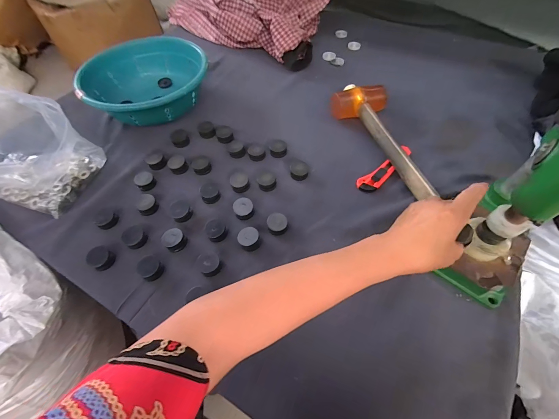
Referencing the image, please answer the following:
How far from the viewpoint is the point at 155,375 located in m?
0.196

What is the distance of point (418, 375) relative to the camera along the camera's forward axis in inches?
12.84

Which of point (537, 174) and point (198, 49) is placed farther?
point (198, 49)

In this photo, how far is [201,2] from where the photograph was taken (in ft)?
2.594

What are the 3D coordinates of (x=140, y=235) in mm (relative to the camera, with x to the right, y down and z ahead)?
(-217, 41, 423)

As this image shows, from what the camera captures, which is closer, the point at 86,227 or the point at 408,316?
the point at 408,316

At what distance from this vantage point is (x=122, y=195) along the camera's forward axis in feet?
1.554

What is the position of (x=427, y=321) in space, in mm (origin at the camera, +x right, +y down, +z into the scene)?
(198, 150, 362)

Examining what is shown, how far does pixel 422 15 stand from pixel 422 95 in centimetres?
35.3

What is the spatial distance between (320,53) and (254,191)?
1.582 feet

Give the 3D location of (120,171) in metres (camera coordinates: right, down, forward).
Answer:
(-0.301, -0.072, 0.513)

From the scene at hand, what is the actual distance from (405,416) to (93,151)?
64.5cm

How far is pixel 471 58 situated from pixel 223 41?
64.6 centimetres

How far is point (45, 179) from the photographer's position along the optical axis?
1.493 ft

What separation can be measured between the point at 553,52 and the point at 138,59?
90.6 centimetres

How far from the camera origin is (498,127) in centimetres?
54.7

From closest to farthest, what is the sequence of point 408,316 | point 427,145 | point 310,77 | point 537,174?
point 537,174 → point 408,316 → point 427,145 → point 310,77

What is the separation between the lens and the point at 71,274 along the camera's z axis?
0.412 m

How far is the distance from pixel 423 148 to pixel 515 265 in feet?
0.866

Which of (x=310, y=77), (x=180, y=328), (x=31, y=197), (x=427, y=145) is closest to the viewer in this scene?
(x=180, y=328)

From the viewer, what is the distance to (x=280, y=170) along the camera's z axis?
512mm

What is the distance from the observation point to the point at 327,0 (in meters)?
0.703
